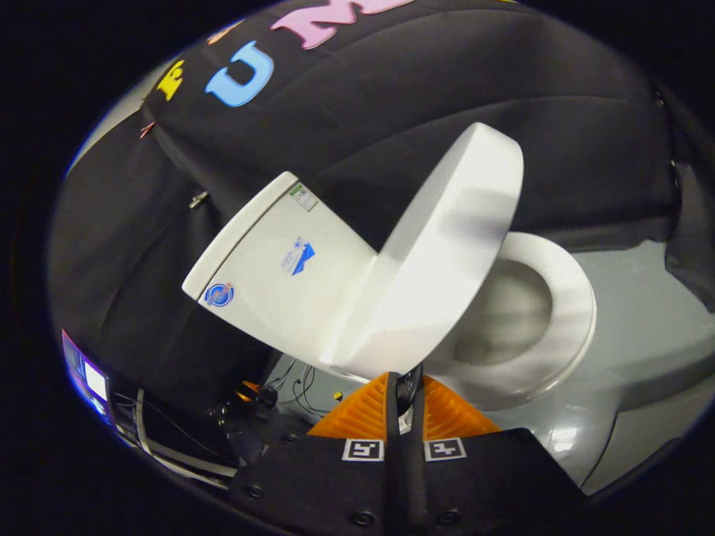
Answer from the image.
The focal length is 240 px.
> Point (274, 289): more than 200 mm from the lens or not?
yes
> Order point (289, 394) and the small square black-and-white fiducial marker seen at (363, 450) by distance to the camera: which is closest?
small square black-and-white fiducial marker seen at (363, 450)
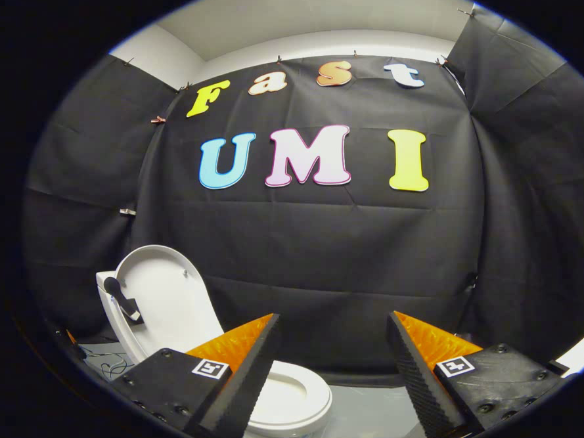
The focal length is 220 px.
> Point (362, 232): more than 340 mm from the lens or not?
yes
> Order point (473, 220) and point (366, 101) by distance to the camera: which is closest?
point (473, 220)
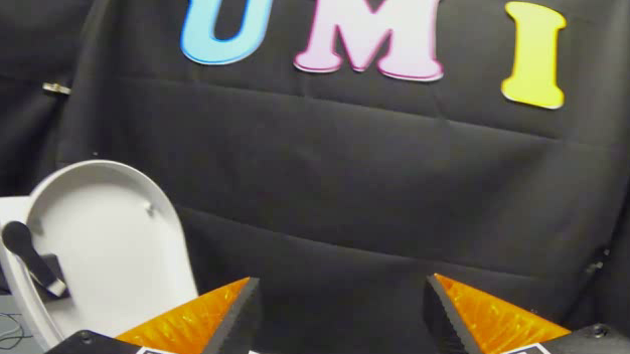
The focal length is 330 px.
> Point (144, 44): more than 600 mm from the lens or not?
yes
> Order point (534, 120) and point (246, 123) by distance to the camera: which is closest?
point (534, 120)
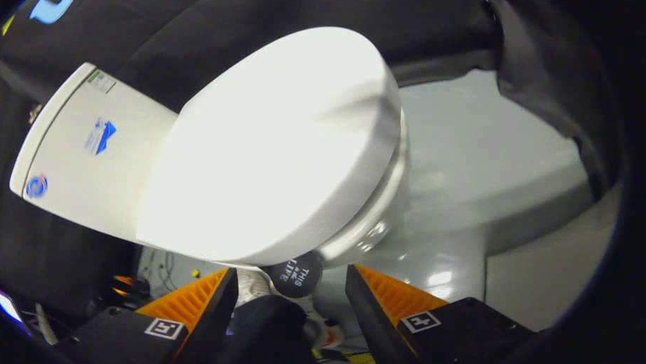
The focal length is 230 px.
> Point (126, 122): more than 700 mm from the lens or not?
no
> Order point (466, 142) and point (208, 29) by distance to the camera: which is closest?
point (466, 142)
